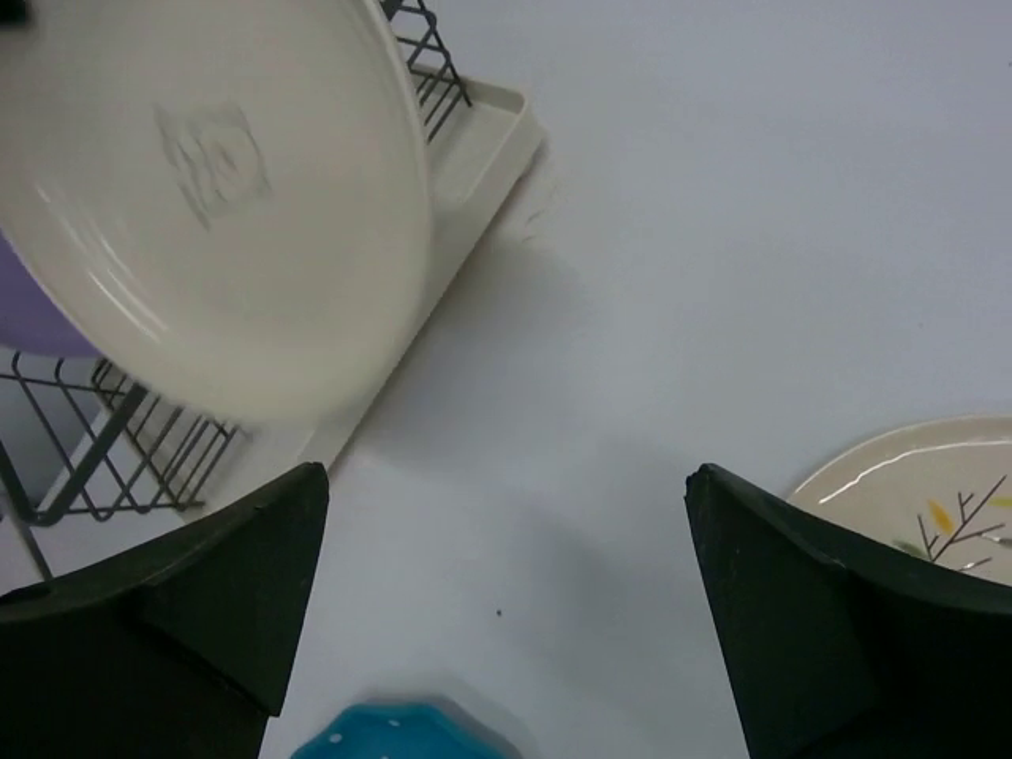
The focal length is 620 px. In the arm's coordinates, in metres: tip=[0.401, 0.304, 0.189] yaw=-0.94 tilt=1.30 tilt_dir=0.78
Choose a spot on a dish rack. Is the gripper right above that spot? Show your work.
Dish rack: at (494, 138)
Going straight down, the gripper lands at: (699, 569)
Offset right in the picture ≈ -0.103 m
Offset up in the picture ≈ 0.305 m
Picture right, in the arm's axes = (cos(yaw), sin(yaw)) = (cos(-0.94), sin(-0.94)) = (0.590, -0.808)
Picture up, in the arm's axes = (-sin(yaw), cos(yaw)) = (0.808, 0.590)
Move = offset right · picture right + offset up · picture up = -0.103 · (0.590, -0.808) + 0.305 · (0.808, 0.590) = (0.186, 0.263) m
New position = tip + move = (0.401, 0.304) + (0.186, 0.263) = (0.587, 0.567) m
Length of the move = √(0.186² + 0.263²) = 0.322 m
Lined up (within 0.02 m)? 0.322 ≥ 0.02, so no
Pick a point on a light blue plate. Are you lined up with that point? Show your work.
Light blue plate: at (413, 731)
Going straight down, the gripper lands at: (699, 569)
Offset right in the picture ≈ -0.163 m
Offset up in the picture ≈ -0.078 m
Picture right, in the arm's axes = (cos(yaw), sin(yaw)) = (cos(-0.94), sin(-0.94)) = (0.590, -0.808)
Picture up, in the arm's axes = (-sin(yaw), cos(yaw)) = (0.808, 0.590)
Move = offset right · picture right + offset up · picture up = -0.163 · (0.590, -0.808) + (-0.078) · (0.808, 0.590) = (-0.159, 0.086) m
New position = tip + move = (0.401, 0.304) + (-0.159, 0.086) = (0.242, 0.390) m
Length of the move = √((-0.159)² + 0.086²) = 0.181 m
Lined up (within 0.02 m)? 0.181 ≥ 0.02, so no
